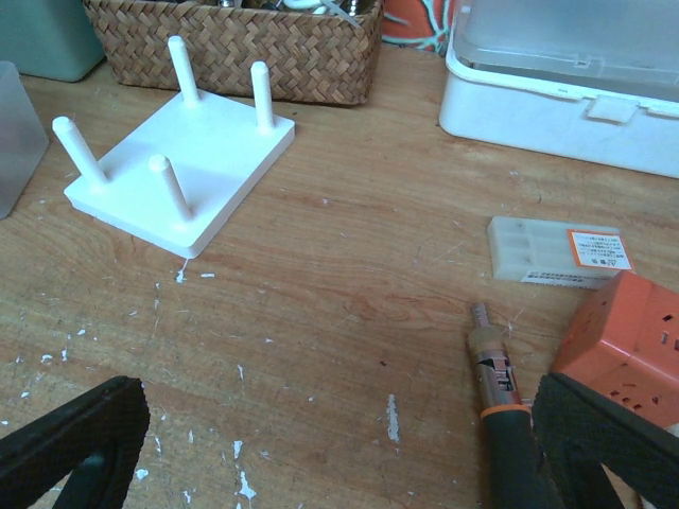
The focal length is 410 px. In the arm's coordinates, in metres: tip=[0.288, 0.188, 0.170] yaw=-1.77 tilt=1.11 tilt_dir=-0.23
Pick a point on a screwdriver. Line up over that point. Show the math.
Screwdriver: pixel (522, 485)
Going straight down, the gripper lands at: (326, 488)
Gap right in the picture ≈ 0.096 m
Gap up in the picture ≈ -0.002 m
Picture right, in the arm's axes = (cos(yaw), sin(yaw)) = (cos(-1.77), sin(-1.77)) = (-0.198, -0.980)
Picture up, in the arm's axes = (-sin(yaw), cos(yaw)) = (0.980, -0.198)
Move = gap right * picture right + gap up * picture up = 0.096 * (-0.198, -0.980) + (-0.002) * (0.980, -0.198) = (-0.021, -0.094) m
Target = tip + move = (0.288, 0.188) + (-0.021, -0.094) = (0.267, 0.094) m
Distance to move = sqrt((-0.021)^2 + (-0.094)^2) = 0.096 m
Lined up before moving (within 0.02 m)? 0.096 >= 0.02, so no
